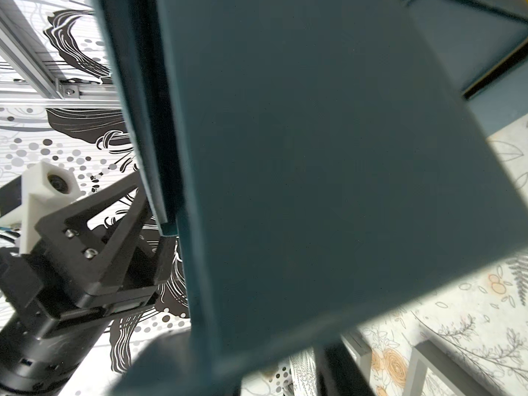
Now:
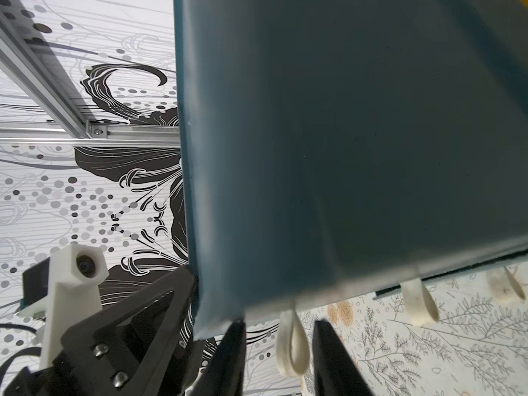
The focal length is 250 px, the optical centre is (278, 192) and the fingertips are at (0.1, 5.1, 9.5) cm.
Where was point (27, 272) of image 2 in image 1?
[1, 190]
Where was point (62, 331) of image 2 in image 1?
[36, 220]
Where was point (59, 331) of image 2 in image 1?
[34, 223]
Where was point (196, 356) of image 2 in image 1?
[166, 256]
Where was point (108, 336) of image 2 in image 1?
[80, 225]
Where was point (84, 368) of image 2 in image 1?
[57, 245]
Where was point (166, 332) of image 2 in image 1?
[131, 217]
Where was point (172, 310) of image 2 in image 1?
[136, 202]
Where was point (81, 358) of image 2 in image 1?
[54, 238]
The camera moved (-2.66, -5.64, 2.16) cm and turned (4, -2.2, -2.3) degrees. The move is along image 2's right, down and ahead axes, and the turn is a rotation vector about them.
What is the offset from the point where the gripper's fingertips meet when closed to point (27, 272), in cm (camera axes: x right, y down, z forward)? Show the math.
Match in image 1: (1, 190)
Lens distortion: small
Corrected for the turn = (1, 190) rotated by (-4, 2.2, 2.3) degrees = (21, 197)
Parallax in y = 197 − 272 = -75 px
Pixels from centre = 197 − 192 = 5 px
Depth = (focal length × move down − pixels from centre × move ahead) / parallax = (250 × (-5.64) − 5 × 2.16) / (-75) = (-1410 − 10.8) / (-75) = -1420.8 / (-75) = 18.9 cm
Right of the camera ≈ -19.1 cm
Down from the camera ≈ 5.7 cm
Offset = (right, down, depth) − fingertips = (-19.1, 5.7, 18.9) − (0.1, 5.1, 9.5) = (-19.2, 0.6, 9.4) cm
Between the fingers? no
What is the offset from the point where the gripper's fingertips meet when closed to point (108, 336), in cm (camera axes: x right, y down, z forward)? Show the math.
Match in image 1: (80, 225)
Lens distortion: small
Corrected for the turn = (80, 225) rotated by (-4, 2.2, 2.3) degrees = (92, 234)
Parallax in y = 234 − 336 = -102 px
Pixels from centre = 234 − 192 = 42 px
Depth = (focal length × move down − pixels from centre × move ahead) / parallax = (250 × (-5.64) − 42 × 2.16) / (-102) = (-1410 − 90.72) / (-102) = -1500.72 / (-102) = 14.7 cm
Right of the camera ≈ -10.1 cm
Down from the camera ≈ 7.9 cm
Offset = (right, down, depth) − fingertips = (-10.1, 7.9, 14.7) − (0.1, 5.1, 9.5) = (-10.2, 2.8, 5.2) cm
Between the fingers? no
